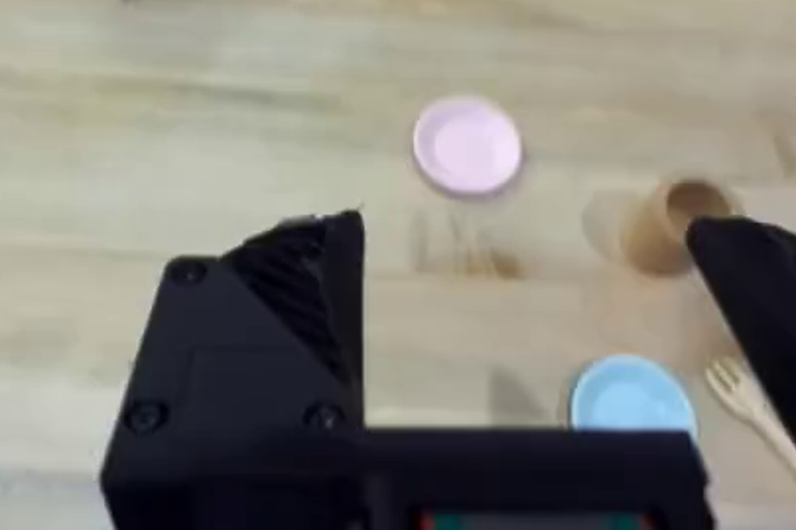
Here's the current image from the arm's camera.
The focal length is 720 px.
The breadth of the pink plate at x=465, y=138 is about 0.079 metres.
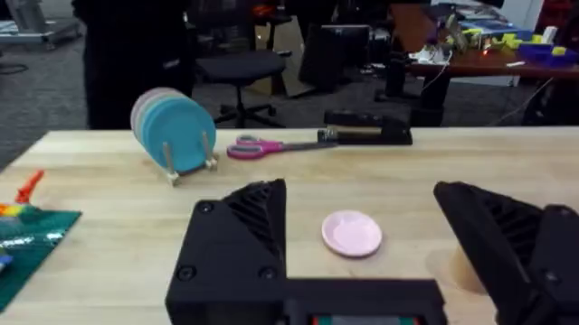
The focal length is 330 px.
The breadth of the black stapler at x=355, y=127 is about 0.060 metres.
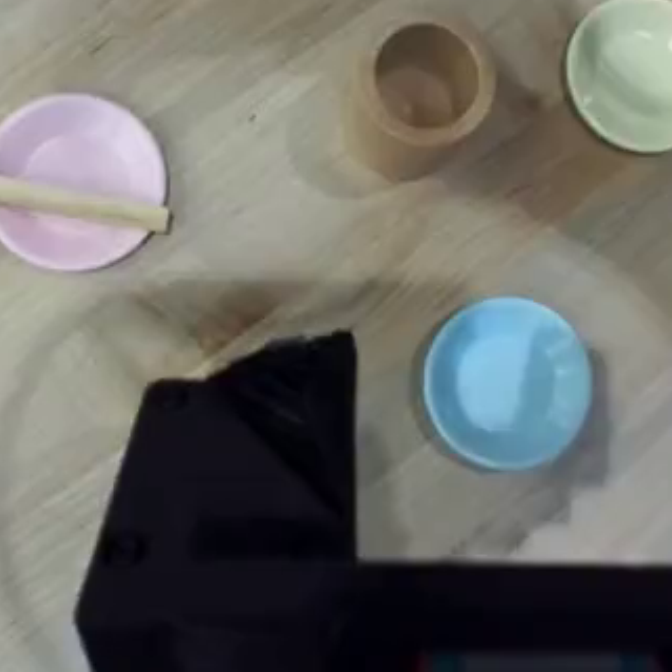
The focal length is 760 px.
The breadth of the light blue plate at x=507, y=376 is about 0.079 metres.
